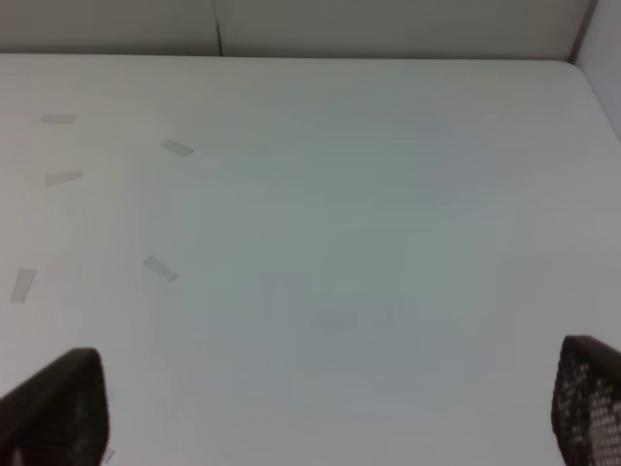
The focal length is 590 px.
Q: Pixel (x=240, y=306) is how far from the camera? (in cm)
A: 45.6 centimetres.
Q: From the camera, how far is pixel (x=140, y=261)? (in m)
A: 0.480 metres.
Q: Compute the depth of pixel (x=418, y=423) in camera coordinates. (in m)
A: 0.399 metres.
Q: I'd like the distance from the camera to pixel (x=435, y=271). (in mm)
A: 488 millimetres.
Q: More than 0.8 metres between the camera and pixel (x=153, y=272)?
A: No.
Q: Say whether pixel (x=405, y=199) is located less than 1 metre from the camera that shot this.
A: Yes.
